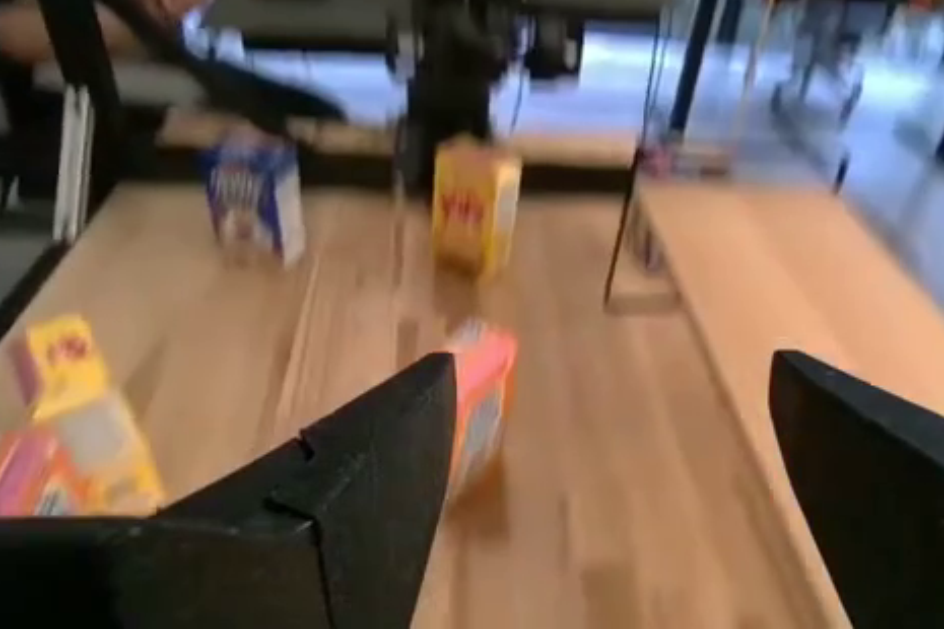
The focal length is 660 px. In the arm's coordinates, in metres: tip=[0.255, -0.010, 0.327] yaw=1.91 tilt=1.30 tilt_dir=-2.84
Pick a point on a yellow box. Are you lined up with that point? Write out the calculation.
Yellow box: pixel (61, 366)
Going straight down, the gripper lands: below the picture
Gap right in the picture: about -0.265 m
Gap up in the picture: about 0.185 m
Picture right, in the arm's axes = (cos(yaw), sin(yaw)) = (cos(1.91), sin(1.91)) = (-0.333, 0.943)
Picture up, in the arm's axes = (-sin(yaw), cos(yaw)) = (-0.943, -0.333)
Move = gap right * picture right + gap up * picture up = -0.265 * (-0.333, 0.943) + 0.185 * (-0.943, -0.333) = (-0.086, -0.311) m
Target = tip + move = (0.255, -0.010) + (-0.086, -0.311) = (0.169, -0.321) m
Length of the move = sqrt((-0.086)^2 + (-0.311)^2) = 0.323 m
Lined up (within 0.02 m)? 0.323 >= 0.02, so no
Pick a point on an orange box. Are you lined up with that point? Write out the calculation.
Orange box: pixel (486, 345)
Going straight down, the gripper lands: below the picture
Gap right in the picture: about -0.031 m
Gap up in the picture: about 0.235 m
Picture right, in the arm's axes = (cos(yaw), sin(yaw)) = (cos(1.91), sin(1.91)) = (-0.333, 0.943)
Picture up, in the arm's axes = (-sin(yaw), cos(yaw)) = (-0.943, -0.333)
Move = gap right * picture right + gap up * picture up = -0.031 * (-0.333, 0.943) + 0.235 * (-0.943, -0.333) = (-0.211, -0.107) m
Target = tip + move = (0.255, -0.010) + (-0.211, -0.107) = (0.044, -0.117) m
Length of the move = sqrt((-0.211)^2 + (-0.107)^2) = 0.237 m
Lined up (within 0.02 m)? 0.237 >= 0.02, so no
